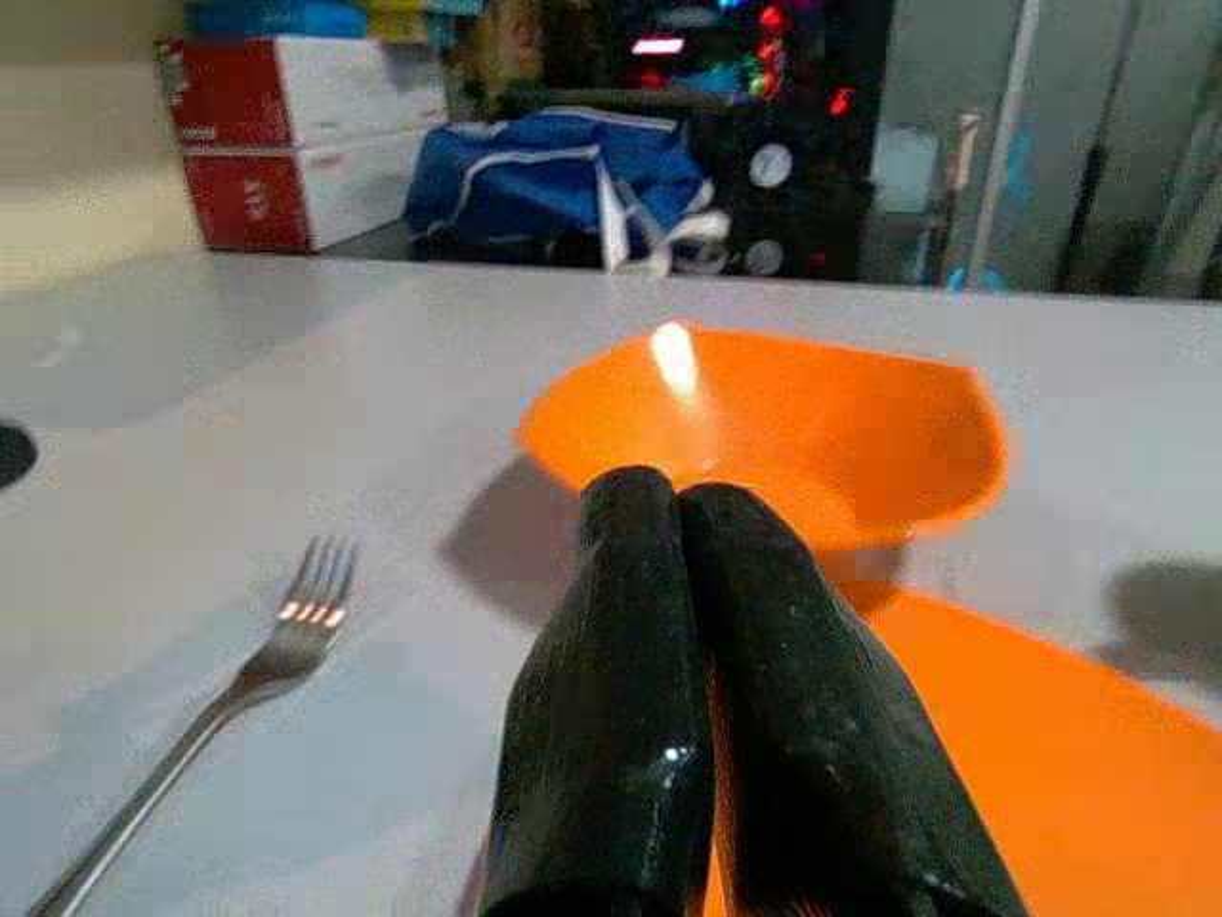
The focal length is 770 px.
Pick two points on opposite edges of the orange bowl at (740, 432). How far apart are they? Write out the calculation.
True span ~ 18.1 cm
Edge pixels: (537, 399), (1004, 476)
Span in the image = sqrt((1004 - 537)**2 + (476 - 399)**2) = 473 px
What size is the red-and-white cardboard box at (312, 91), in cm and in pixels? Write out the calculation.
True span ~ 33.7 cm
Edge pixels: (167, 91), (443, 91)
Span in the image = 443 - 167 = 276 px
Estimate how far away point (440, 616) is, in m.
0.288
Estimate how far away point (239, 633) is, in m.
0.283
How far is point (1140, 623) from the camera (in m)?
0.277
